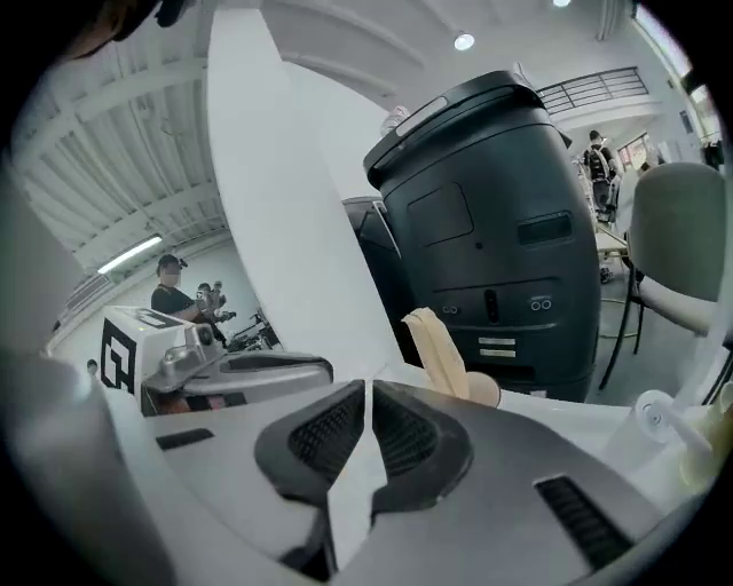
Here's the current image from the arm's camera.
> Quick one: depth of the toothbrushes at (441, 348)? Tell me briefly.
Depth: 6.6 inches.
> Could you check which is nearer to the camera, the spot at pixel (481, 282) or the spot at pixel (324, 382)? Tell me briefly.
That's the spot at pixel (324, 382).
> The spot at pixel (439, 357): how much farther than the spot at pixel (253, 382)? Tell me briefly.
The gap is 3.2 inches.
